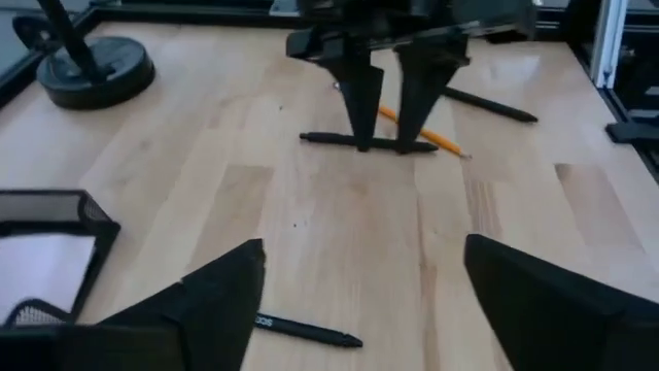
Vertically, in the tool's frame, how far is it from the tool tip's line to the black pen?
Options: 12 cm down | 12 cm up
Answer: 12 cm down
So is the organizer at (37, 210) left of the fingers, or right of them?
Options: left | right
Answer: left
Do I correct left or right to get aligned with the black pen?
Options: right | left
Answer: left
Where along the depth axis is the organizer at (37, 210), counting from the camera?
Options: 13 cm | 27 cm
Answer: 27 cm
From where this photo was taken, how far away is the black pen?
Options: 5 cm | 11 cm | 2 cm | 23 cm
Answer: 23 cm
